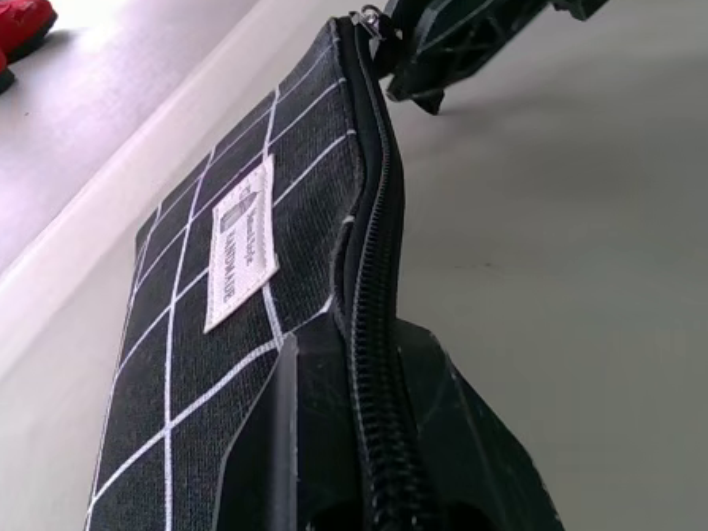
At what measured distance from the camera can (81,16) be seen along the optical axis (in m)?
0.585

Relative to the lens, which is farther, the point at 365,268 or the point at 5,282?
the point at 5,282

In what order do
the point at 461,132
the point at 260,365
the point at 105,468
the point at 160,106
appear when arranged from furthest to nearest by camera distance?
the point at 160,106 → the point at 461,132 → the point at 105,468 → the point at 260,365

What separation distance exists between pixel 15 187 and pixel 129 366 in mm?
227

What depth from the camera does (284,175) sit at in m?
0.162

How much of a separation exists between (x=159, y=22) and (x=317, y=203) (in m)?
0.429

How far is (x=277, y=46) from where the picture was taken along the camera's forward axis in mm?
392

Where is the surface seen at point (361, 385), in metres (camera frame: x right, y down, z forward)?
(0.001, 0.013, 0.070)

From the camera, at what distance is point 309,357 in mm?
76

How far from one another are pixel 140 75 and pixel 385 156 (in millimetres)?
349

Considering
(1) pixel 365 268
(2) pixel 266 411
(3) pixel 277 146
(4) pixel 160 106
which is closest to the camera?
(2) pixel 266 411

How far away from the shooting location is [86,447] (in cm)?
18.8

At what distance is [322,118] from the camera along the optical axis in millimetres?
162

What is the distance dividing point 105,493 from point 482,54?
17.2cm

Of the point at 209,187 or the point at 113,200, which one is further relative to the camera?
the point at 113,200

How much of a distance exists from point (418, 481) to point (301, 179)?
0.101 m

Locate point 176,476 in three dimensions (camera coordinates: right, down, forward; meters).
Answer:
(-0.036, 0.043, 0.125)

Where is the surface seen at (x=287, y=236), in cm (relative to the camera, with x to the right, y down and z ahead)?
(-1.5, -0.6, 14.2)

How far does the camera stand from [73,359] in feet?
0.723

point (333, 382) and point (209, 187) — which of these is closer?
point (333, 382)

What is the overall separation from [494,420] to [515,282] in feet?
0.418

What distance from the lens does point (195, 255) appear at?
0.181 m

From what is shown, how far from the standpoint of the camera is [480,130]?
0.260 meters
